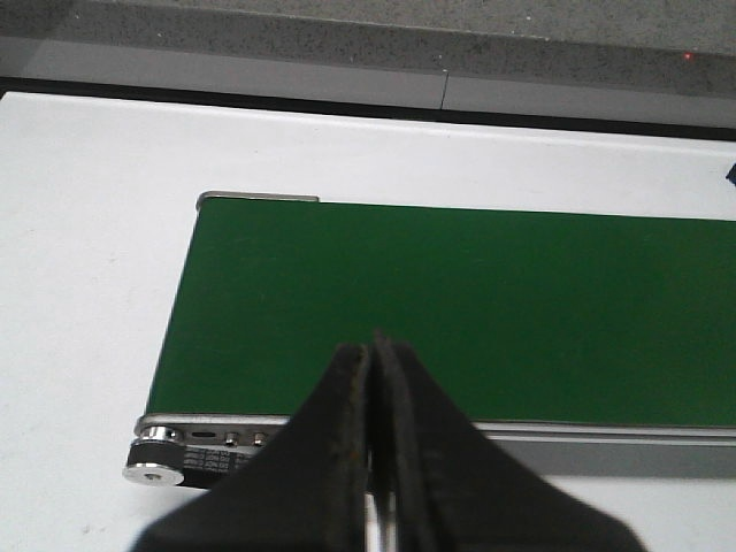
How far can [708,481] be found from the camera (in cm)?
34.1

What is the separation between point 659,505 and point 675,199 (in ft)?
0.925

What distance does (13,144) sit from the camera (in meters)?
0.489

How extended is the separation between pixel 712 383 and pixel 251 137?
15.85 inches

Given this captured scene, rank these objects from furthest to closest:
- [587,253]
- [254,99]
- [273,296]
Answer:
[254,99] → [587,253] → [273,296]

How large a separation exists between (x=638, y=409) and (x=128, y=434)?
286mm

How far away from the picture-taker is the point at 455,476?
64 mm

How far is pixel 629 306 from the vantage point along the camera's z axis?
1.113 ft

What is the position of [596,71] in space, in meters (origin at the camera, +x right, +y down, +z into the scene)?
(0.203, -0.160, 0.508)

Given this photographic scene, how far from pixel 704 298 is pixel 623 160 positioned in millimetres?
225

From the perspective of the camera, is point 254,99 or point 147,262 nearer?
point 147,262

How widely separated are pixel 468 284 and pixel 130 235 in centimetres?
26.1

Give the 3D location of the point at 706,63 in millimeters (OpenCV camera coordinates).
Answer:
(294, -163, 495)

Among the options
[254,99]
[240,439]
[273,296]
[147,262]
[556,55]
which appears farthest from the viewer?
[254,99]

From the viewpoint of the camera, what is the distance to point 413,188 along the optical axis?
49.3cm

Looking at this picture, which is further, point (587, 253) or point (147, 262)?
point (147, 262)

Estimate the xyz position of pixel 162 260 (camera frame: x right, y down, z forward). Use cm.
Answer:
(-15.3, 0.7, 42.0)

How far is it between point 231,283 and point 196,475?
0.349 ft

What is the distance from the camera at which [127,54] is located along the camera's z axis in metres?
0.511

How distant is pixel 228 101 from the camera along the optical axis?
548 millimetres

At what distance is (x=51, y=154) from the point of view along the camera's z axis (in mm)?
484

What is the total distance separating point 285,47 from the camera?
0.497 metres

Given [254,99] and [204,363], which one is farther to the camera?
[254,99]
